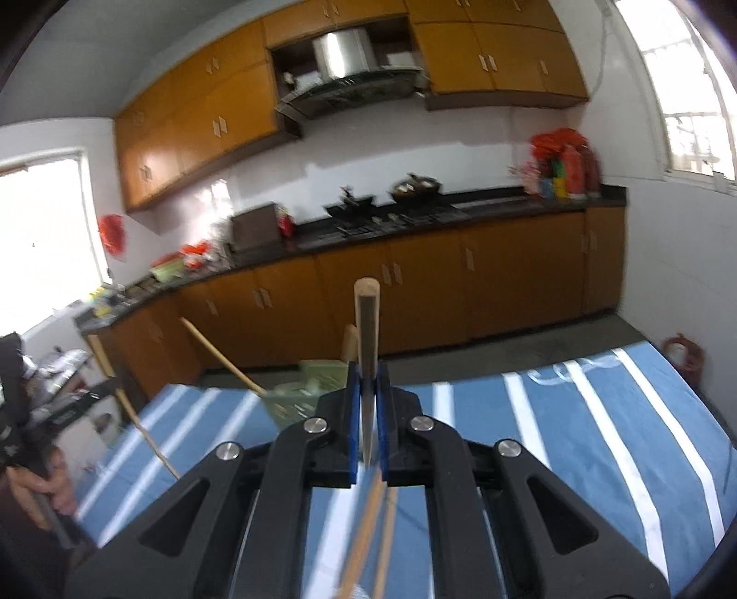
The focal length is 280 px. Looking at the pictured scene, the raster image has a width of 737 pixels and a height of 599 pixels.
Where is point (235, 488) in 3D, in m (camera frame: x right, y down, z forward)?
(-0.031, 0.044, 0.051)

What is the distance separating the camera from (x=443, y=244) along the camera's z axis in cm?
137.2

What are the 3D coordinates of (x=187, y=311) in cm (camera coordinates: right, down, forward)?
(-125.0, 7.4, 168.9)

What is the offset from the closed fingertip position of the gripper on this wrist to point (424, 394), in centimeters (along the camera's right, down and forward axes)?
(9.9, 12.9, 34.8)

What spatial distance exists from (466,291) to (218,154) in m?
1.739

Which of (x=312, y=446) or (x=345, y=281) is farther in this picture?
(x=345, y=281)

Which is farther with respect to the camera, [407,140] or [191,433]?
[407,140]

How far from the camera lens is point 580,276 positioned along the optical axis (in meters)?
1.332

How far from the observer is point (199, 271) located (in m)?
1.794

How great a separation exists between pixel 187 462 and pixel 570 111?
269.0 cm

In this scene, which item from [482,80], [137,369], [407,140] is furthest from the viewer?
[407,140]

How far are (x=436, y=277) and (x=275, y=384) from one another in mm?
1186

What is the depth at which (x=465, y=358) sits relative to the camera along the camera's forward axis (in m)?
1.523

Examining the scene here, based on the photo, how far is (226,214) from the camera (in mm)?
1989

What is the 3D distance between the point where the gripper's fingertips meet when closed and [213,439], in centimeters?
49.0

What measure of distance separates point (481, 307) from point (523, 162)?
1.131m

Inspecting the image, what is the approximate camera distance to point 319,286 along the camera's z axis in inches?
59.97

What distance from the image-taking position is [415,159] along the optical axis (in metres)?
1.725

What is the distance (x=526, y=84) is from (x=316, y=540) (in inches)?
81.61

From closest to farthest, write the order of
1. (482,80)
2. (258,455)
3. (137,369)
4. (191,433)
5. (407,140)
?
(258,455)
(191,433)
(482,80)
(137,369)
(407,140)

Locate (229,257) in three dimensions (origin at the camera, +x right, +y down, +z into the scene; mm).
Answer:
(-1027, -322, 1916)

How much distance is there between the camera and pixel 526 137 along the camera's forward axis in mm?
1543

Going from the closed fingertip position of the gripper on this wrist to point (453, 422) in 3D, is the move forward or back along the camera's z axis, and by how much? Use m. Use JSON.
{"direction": "forward", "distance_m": 0.268}

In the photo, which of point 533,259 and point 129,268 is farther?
point 129,268

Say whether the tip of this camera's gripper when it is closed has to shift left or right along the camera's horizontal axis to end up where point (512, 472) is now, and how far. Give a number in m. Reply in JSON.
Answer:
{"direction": "right", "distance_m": 0.034}

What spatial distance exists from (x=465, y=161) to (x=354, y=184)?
2.574 ft

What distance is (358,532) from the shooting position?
0.254 m
